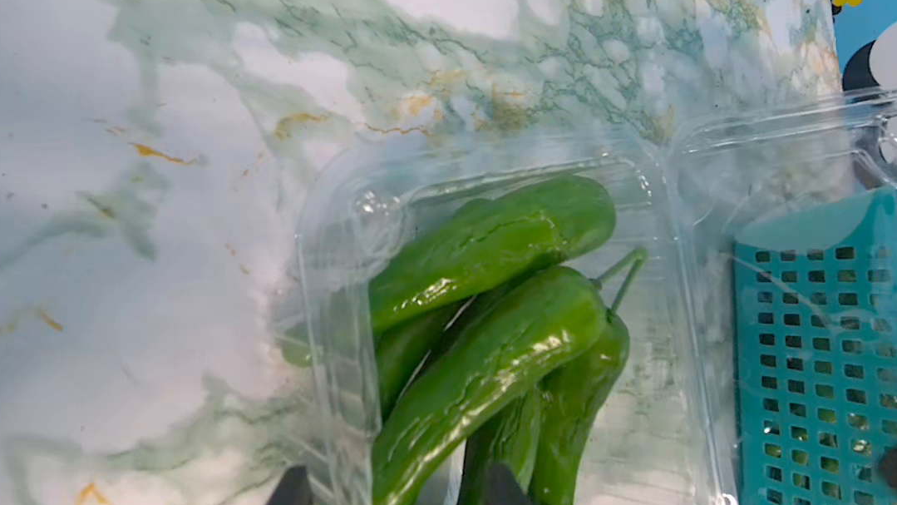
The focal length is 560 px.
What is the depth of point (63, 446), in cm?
11.7
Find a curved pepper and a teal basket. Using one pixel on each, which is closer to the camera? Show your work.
Curved pepper: at (506, 235), depth ≈ 16.1 cm
Teal basket: at (861, 357), depth ≈ 26.8 cm
Depths: 16.1 < 26.8
Closer to the camera: curved pepper
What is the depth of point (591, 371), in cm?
16.5
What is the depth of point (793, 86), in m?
0.461
